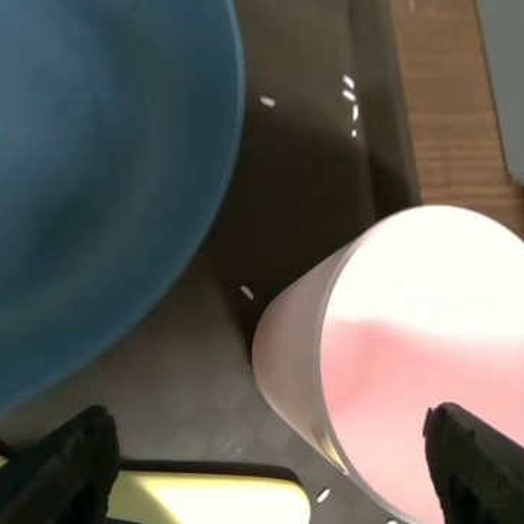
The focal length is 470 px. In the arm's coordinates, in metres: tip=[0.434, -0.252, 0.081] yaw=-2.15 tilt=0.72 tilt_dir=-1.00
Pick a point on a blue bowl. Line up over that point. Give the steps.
Blue bowl: at (21, 124)
Going straight down, the gripper lands at: (187, 395)
Offset right in the picture ~ -0.064 m
Offset up in the picture ~ 0.094 m
Picture right, in the arm's axes = (cos(yaw), sin(yaw)) = (cos(-2.15), sin(-2.15)) = (-0.547, -0.837)
Picture up, in the arm's axes = (-sin(yaw), cos(yaw)) = (0.837, -0.547)
Move = offset right * picture right + offset up * picture up = -0.064 * (-0.547, -0.837) + 0.094 * (0.837, -0.547) = (0.114, 0.002) m
New position = tip + move = (0.434, -0.252) + (0.114, 0.002) = (0.548, -0.250) m
Distance to move = sqrt(0.114**2 + 0.002**2) = 0.114 m
Lined up before moving (within 0.02 m)? 0.114 >= 0.02, so no
